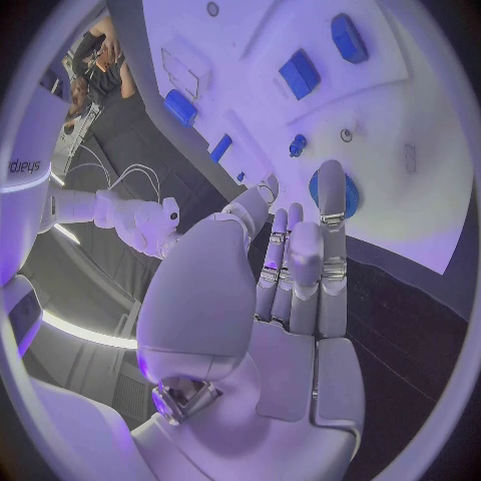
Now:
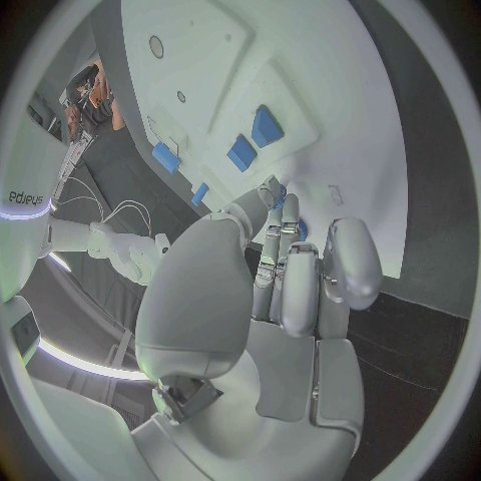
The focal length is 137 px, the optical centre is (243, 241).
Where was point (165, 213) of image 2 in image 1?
[176, 182]
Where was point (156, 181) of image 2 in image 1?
[167, 149]
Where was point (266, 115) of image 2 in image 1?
[346, 26]
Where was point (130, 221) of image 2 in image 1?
[138, 187]
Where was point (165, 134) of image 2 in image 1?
[183, 69]
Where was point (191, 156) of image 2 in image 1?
[213, 100]
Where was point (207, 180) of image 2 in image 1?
[232, 130]
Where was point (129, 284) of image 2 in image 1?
[138, 254]
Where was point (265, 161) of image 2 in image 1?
[328, 94]
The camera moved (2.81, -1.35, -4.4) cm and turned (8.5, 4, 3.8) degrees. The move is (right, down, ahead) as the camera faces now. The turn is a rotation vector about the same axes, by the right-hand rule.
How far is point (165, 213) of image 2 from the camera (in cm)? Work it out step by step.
Match in image 1: (176, 182)
Lens distortion: too large to triangulate
Depth by eye ≈ 132.3 cm
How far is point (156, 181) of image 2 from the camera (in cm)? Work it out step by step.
Match in image 1: (167, 149)
Lens distortion: too large to triangulate
Depth by eye ≈ 125.1 cm
